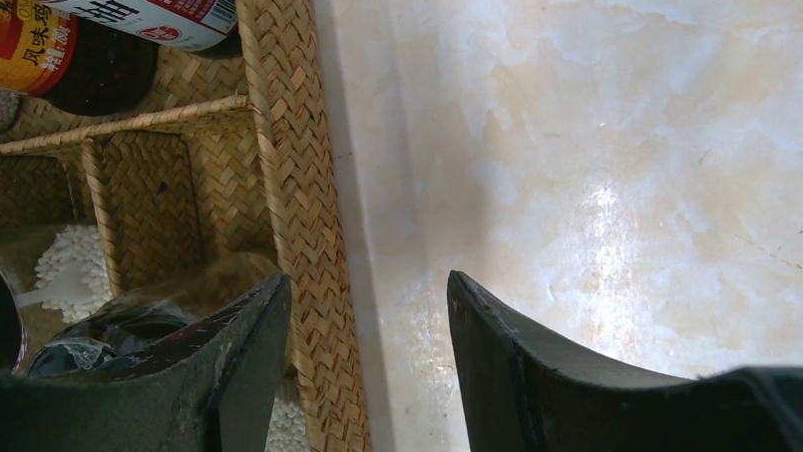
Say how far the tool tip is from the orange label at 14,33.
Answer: around 0.155 m
